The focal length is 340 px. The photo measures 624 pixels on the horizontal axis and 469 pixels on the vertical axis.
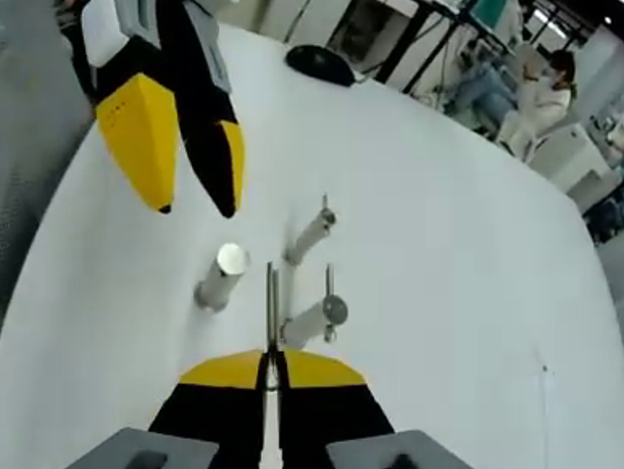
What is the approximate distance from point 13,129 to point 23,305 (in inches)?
5.32

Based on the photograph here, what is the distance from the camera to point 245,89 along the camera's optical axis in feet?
1.226

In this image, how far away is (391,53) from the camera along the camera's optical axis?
78.8cm

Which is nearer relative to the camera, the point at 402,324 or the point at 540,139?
the point at 402,324

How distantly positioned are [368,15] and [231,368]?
261.4cm

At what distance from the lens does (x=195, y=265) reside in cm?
24.0

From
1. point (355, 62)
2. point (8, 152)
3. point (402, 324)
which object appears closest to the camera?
point (8, 152)

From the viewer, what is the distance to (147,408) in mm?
174

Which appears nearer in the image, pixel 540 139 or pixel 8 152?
pixel 8 152

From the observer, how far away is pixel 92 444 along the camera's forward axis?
145 mm

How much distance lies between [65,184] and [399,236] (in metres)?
0.323

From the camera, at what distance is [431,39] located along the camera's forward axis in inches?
67.87

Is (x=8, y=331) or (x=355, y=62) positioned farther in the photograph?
(x=355, y=62)

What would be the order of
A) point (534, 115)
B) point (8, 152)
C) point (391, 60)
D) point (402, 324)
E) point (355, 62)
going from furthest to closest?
1. point (355, 62)
2. point (534, 115)
3. point (391, 60)
4. point (402, 324)
5. point (8, 152)

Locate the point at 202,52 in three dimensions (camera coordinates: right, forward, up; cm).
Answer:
(-5.6, 15.5, 9.6)

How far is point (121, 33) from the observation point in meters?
0.098

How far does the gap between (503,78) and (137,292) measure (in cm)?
243.7

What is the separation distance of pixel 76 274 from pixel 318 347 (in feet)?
0.602

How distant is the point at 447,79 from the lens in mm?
2092

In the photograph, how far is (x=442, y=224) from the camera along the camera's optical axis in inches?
16.04

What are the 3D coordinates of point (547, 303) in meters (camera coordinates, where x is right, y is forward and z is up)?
(0.392, 0.456, -0.122)

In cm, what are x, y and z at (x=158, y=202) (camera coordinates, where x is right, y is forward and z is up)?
(-5.4, 11.1, 1.1)

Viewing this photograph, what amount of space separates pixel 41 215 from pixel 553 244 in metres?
0.825
